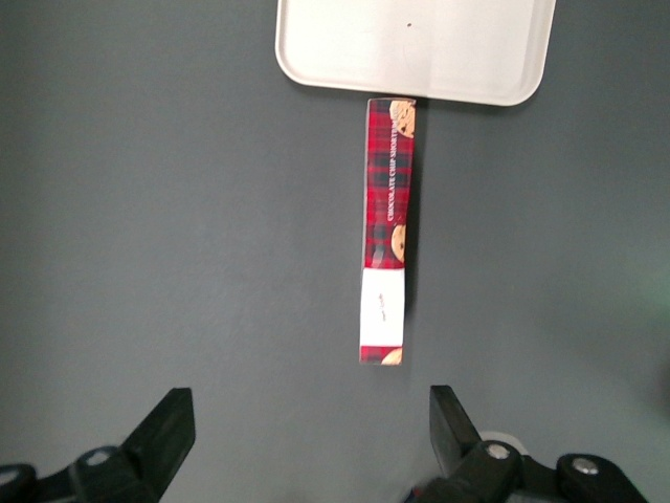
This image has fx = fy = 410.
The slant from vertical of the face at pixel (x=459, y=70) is 89°.
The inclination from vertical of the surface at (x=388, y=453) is 90°.
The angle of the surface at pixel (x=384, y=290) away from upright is 87°.
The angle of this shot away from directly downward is 10°.
